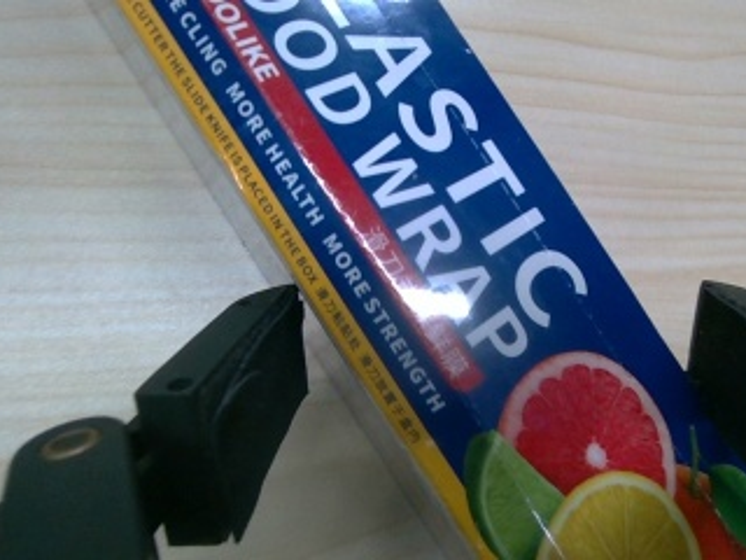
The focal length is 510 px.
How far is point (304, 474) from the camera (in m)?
0.123
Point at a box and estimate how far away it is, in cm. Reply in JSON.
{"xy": [390, 180], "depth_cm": 8.8}
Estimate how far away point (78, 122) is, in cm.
12.4
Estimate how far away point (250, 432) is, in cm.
7.4
